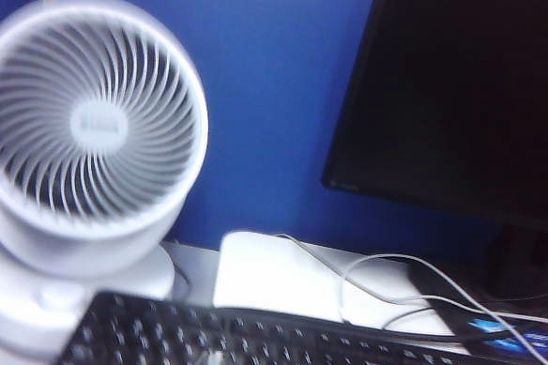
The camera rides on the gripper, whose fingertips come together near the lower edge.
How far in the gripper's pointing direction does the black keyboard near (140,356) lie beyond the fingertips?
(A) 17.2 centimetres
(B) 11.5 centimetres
(A)

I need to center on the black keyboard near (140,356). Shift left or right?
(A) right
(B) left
(B)

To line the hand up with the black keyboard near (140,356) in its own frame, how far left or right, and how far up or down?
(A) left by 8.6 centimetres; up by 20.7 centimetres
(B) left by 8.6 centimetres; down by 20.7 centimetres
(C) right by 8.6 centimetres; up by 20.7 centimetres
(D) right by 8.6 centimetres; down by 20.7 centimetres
(B)

